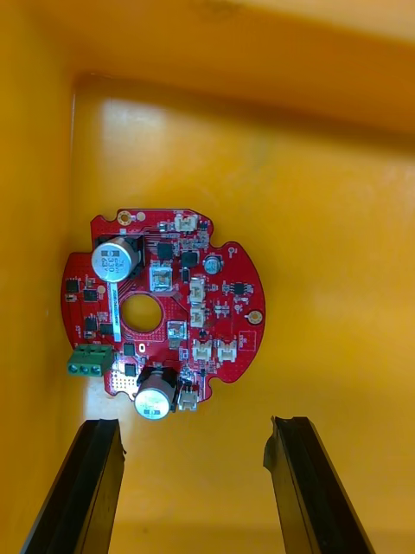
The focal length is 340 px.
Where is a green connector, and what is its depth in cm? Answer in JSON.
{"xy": [86, 360], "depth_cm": 14.6}
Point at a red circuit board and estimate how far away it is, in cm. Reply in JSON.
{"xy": [239, 316], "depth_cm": 14.7}
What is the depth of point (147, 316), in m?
0.15
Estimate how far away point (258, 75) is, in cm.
11.4
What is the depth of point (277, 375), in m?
0.17
